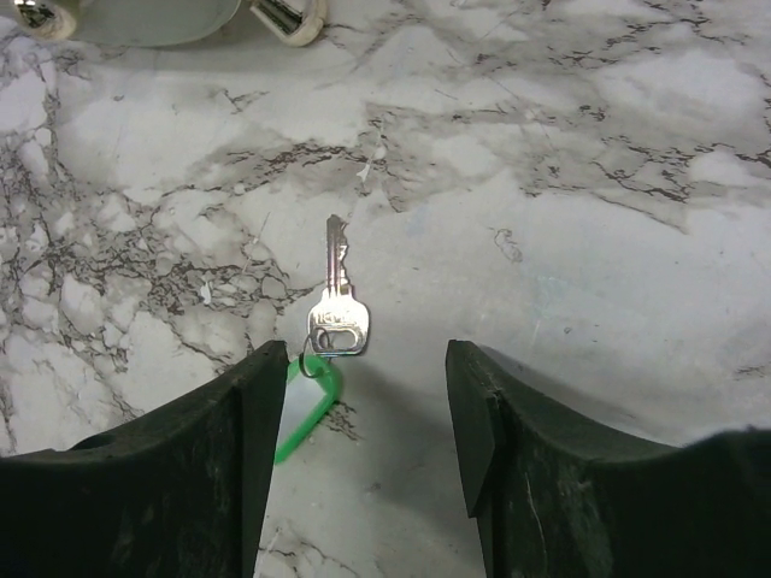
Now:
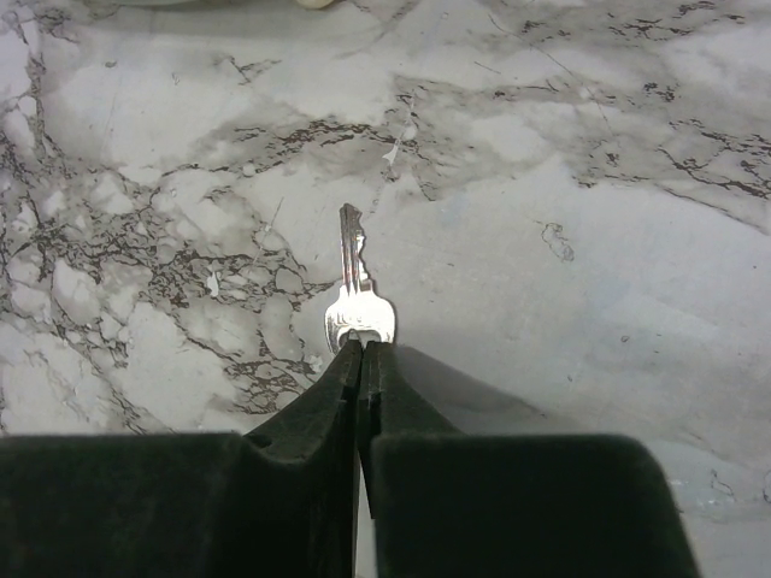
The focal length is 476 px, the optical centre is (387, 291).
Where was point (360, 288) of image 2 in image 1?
[340, 292]
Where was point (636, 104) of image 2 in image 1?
[573, 123]
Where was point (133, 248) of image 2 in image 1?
[134, 262]
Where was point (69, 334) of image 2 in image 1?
[74, 343]
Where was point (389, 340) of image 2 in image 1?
[363, 339]
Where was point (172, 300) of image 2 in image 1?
[169, 308]
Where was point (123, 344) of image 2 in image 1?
[123, 351]
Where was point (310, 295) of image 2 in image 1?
[292, 300]
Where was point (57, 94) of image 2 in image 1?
[70, 125]
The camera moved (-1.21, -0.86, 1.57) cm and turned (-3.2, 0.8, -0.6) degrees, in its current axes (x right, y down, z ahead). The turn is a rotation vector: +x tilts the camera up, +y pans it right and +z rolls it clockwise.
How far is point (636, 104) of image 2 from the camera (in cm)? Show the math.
In image 1: (573, 123)
Lens distortion: small
Corrected for the turn = (573, 123) rotated by (3.2, -0.8, 0.6) degrees = (571, 95)
Disparity in x = 571 - 636 = -65 px
Pixels from centre = 571 - 387 = 184 px
Depth = (focal length * move right - pixels from centre * move ahead) / disparity = (476 * (-1.21) - 184 * 1.57) / (-65) = (-575.96 - 288.88) / (-65) = -864.84 / (-65) = 13.3 cm
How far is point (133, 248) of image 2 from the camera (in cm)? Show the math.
In image 1: (134, 262)
Lens distortion: small
Corrected for the turn = (134, 262) rotated by (3.2, -0.8, 0.6) degrees = (125, 232)
Disparity in y = 232 - 248 = -16 px
Pixels from centre = 232 - 291 = -59 px
Depth = (focal length * move down - pixels from centre * move ahead) / disparity = (476 * (-0.86) - (-59) * 1.57) / (-16) = (-409.36 - (-92.63)) / (-16) = -316.73 / (-16) = 19.8 cm
